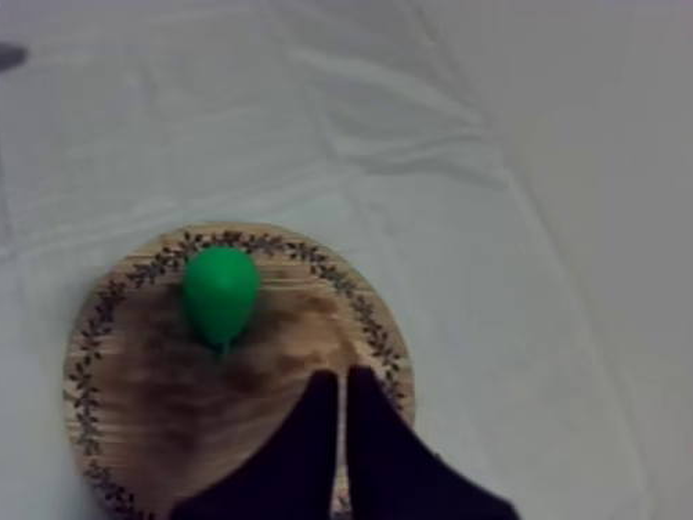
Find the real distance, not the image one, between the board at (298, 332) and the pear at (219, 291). The distance from the board at (298, 332) to the pear at (219, 291) is 0.094 m.
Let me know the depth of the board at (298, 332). The board at (298, 332) appears at a camera distance of 0.474 m.
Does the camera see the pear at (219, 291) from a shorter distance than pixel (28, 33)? yes
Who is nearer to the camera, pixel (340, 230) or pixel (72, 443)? Comparing pixel (340, 230) with pixel (72, 443), the nearer to the camera is pixel (72, 443).
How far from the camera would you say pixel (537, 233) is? The estimated depth of pixel (537, 233) from the camera is 0.595 m.
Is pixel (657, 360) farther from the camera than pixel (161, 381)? yes
